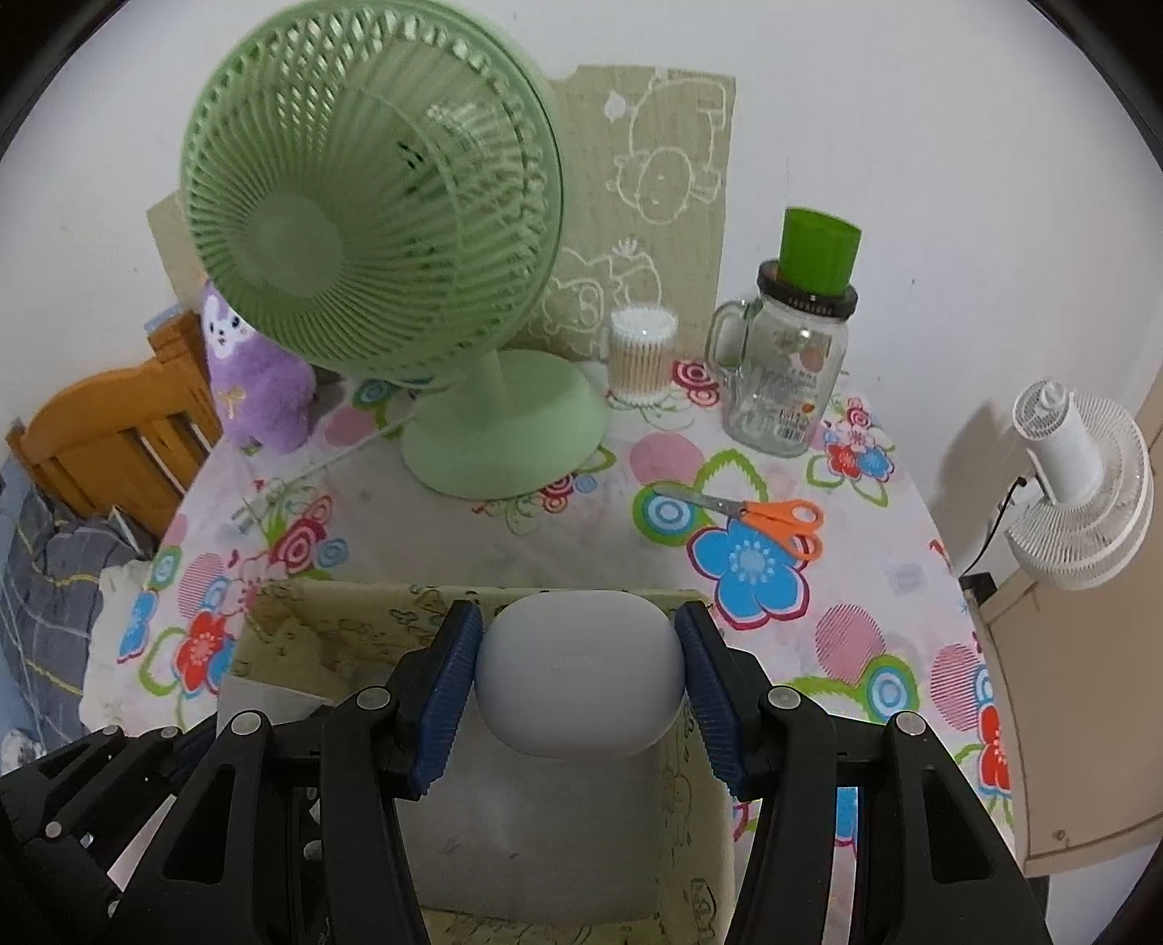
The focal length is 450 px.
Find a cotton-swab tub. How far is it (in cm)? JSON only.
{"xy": [640, 357], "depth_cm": 34.1}
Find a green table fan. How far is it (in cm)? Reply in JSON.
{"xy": [379, 240], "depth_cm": 13.7}
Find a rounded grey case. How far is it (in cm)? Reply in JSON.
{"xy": [582, 677], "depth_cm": 10.1}
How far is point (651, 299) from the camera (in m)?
0.382
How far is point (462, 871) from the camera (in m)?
0.157
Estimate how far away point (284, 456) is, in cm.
36.4
